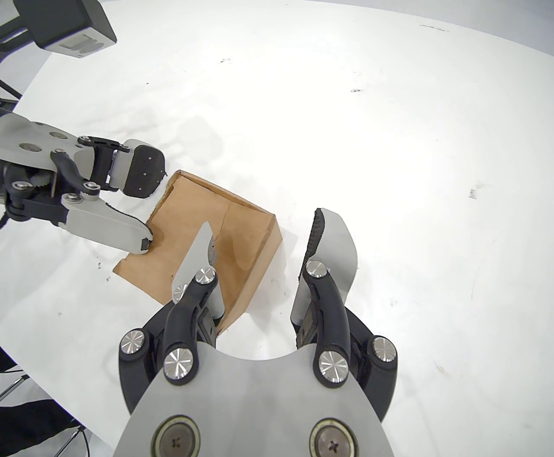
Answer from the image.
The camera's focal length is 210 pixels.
Q1. Do you think the spot at (69, 31) or the spot at (170, 11) is closer to the camera?
A1. the spot at (69, 31)

Q2. How far back from the lens is the spot at (329, 65)? Round it.
A2. about 24 cm

Q3. Can you tell me which is farther away, the spot at (145, 10) or the spot at (321, 255)?
A3. the spot at (145, 10)

Q4. So how far away from us is the spot at (197, 284) in this picture? Round it.
A4. about 8 cm

Q5. distance camera the spot at (413, 410)
Round it.
A5. about 15 cm

Q6. What distance is there between the spot at (170, 11) and the spot at (197, 284)? Round it.
A6. about 45 cm

Q7. If I drew a straight line from the spot at (321, 255) to the spot at (413, 410), how long would it be? Round it.
A7. about 18 cm

